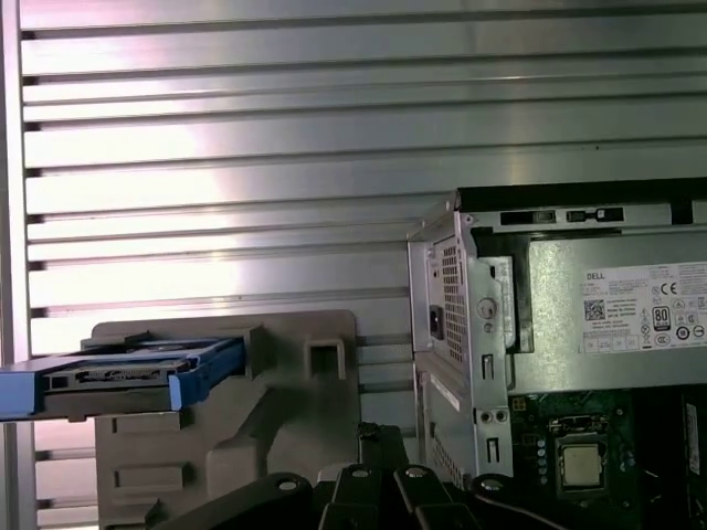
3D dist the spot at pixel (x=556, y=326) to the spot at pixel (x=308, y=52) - 0.305m
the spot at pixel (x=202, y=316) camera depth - 0.365m
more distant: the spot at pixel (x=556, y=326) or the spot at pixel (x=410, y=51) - the spot at pixel (x=410, y=51)
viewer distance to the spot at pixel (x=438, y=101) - 0.380m
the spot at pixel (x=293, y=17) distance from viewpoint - 0.378m
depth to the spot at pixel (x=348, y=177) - 0.375m
